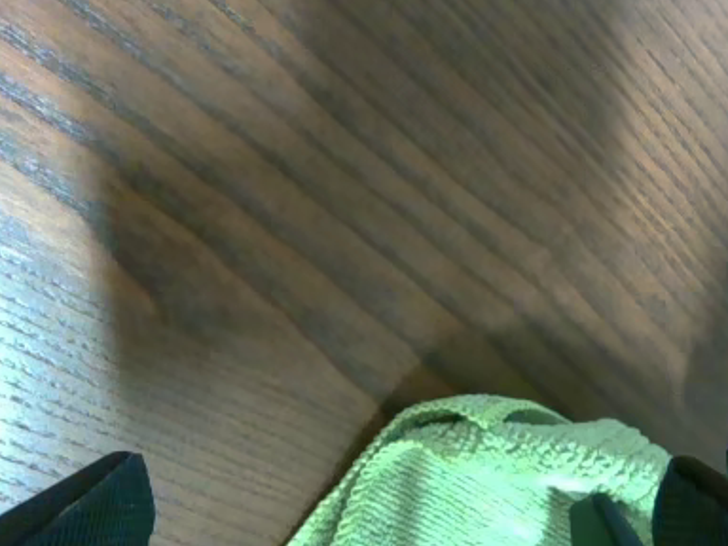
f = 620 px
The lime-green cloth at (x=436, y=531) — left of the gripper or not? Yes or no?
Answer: No.
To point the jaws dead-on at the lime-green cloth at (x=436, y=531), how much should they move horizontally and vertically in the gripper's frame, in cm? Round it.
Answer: It's 1 cm to the right and 7 cm down in the gripper's frame.
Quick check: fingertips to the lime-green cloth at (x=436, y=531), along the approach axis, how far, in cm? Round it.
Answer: That'd be 5 cm.
